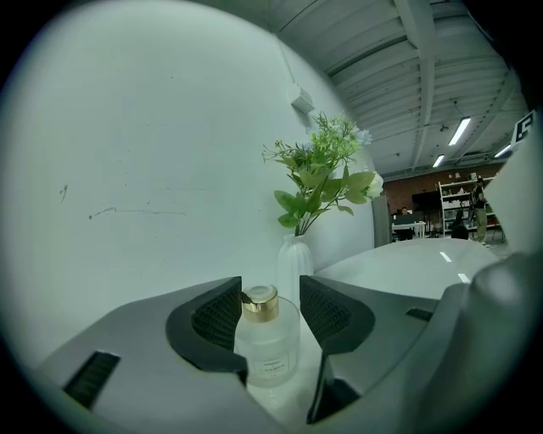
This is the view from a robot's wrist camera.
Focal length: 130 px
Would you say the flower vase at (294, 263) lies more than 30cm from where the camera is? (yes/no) no
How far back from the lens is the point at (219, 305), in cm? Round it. 6cm
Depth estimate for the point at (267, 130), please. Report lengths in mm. 290mm
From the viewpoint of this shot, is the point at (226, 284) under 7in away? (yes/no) yes
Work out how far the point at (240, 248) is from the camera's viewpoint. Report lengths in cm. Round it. 22cm
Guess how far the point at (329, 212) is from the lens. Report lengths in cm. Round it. 44cm
